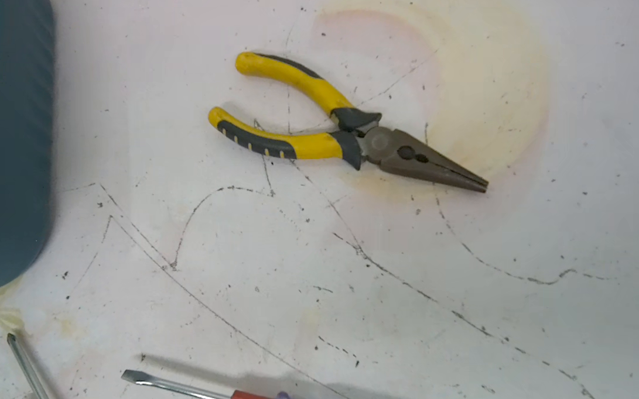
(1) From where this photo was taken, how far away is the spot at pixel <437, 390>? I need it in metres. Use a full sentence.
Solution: In camera coordinates, the spot at pixel <437, 390> has a depth of 0.198 m.
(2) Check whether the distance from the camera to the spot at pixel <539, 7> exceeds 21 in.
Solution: No.
